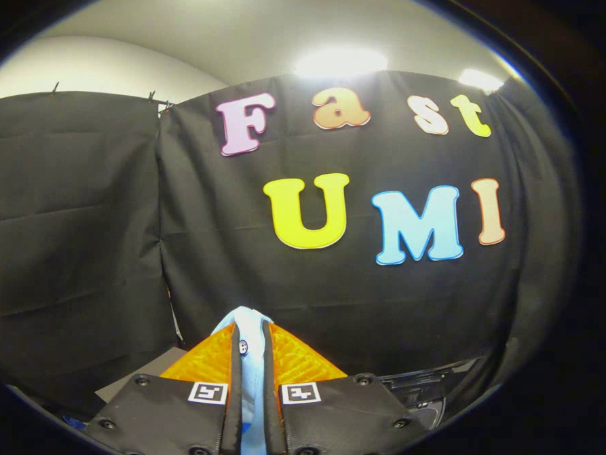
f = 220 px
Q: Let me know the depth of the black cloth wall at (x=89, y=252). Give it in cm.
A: 48.7cm
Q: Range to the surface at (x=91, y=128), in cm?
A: 46.3cm
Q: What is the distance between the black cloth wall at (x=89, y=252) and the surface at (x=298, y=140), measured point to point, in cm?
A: 93.9cm
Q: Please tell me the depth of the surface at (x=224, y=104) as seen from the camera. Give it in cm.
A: 78.3cm
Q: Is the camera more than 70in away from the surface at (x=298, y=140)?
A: No
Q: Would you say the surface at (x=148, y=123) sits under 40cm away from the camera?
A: No
